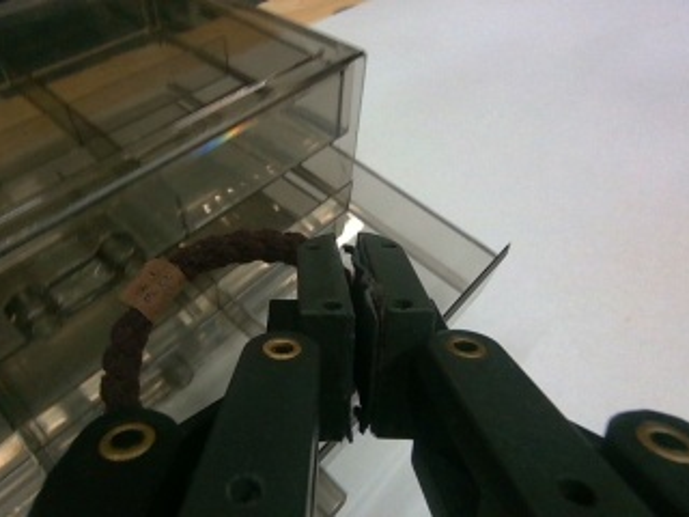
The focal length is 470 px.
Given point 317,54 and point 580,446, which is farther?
point 317,54

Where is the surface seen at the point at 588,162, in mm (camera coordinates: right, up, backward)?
(151, 60, -304)

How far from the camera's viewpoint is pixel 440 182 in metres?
0.283

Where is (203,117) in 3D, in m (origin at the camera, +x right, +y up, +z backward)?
(-0.042, 0.042, -0.135)

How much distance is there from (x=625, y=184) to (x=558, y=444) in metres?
0.285

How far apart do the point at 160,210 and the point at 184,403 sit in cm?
9.0

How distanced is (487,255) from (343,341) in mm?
102

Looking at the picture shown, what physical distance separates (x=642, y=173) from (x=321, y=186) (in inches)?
8.74

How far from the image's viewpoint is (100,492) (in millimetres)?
50

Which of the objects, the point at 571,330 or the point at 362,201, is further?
the point at 571,330

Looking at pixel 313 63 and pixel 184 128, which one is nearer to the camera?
pixel 184 128

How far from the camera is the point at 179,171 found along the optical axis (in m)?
0.128

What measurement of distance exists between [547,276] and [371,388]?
19.0 cm

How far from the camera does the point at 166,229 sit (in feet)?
0.445

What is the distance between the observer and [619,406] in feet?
0.666

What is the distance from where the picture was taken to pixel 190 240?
5.80 inches

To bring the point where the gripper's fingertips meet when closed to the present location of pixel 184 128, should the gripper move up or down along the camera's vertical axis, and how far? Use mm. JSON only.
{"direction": "up", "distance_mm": 45}

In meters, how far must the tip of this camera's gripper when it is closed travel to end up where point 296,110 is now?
0.071

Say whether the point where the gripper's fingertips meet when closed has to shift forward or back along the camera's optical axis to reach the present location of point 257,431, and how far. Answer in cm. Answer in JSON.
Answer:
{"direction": "back", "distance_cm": 5.7}

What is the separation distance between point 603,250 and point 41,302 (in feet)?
0.845

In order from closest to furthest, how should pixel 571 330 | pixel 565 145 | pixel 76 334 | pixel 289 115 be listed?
pixel 76 334 < pixel 289 115 < pixel 571 330 < pixel 565 145

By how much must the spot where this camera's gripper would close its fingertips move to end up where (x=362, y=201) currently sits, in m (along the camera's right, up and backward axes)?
(0.008, 0.031, -0.082)

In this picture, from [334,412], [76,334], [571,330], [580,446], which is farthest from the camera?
[571,330]

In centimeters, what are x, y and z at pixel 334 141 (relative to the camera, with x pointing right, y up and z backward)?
(-0.4, 4.5, -18.1)

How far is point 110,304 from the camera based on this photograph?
12.5 cm

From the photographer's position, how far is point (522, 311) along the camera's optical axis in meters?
0.228

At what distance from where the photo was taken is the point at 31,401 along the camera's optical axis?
0.124 metres
